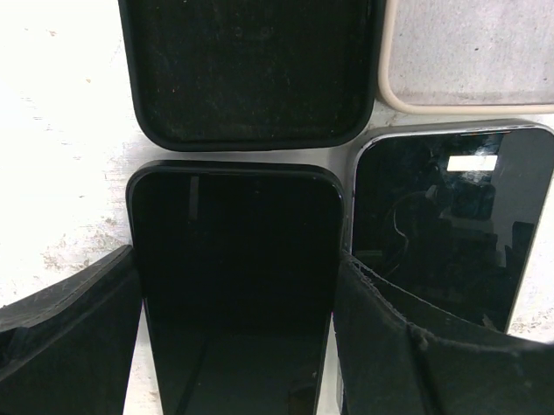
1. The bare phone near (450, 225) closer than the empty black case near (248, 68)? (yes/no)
no
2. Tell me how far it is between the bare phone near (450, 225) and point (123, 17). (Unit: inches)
5.2 inches
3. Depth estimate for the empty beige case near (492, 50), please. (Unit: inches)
5.0 inches
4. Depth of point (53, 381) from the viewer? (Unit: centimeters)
7.6 centimeters
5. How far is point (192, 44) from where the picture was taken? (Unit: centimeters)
11.5 centimeters
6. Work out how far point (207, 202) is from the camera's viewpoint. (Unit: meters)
0.127 meters
